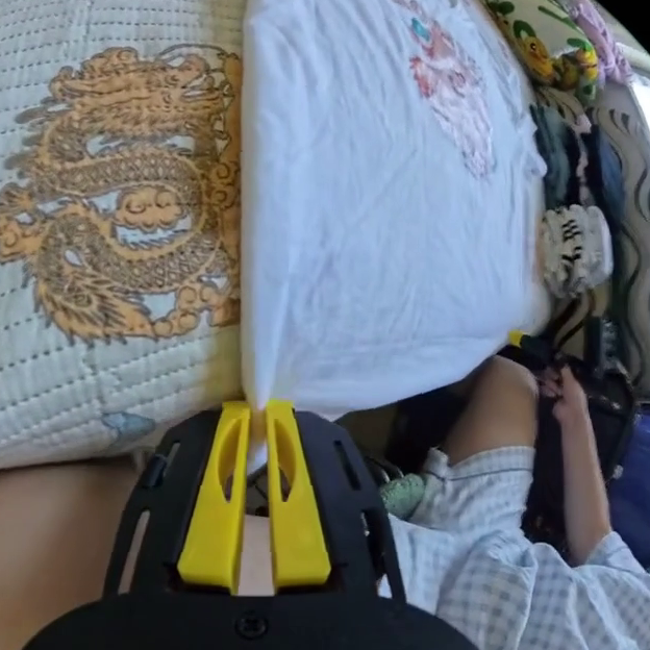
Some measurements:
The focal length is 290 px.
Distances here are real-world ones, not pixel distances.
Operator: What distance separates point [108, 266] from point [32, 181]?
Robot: 2.5 inches
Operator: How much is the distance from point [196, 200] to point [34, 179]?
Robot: 3.5 inches
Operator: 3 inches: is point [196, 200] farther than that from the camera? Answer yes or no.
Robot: yes
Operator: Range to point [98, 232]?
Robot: 4.5 inches
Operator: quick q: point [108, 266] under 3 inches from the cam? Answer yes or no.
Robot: no
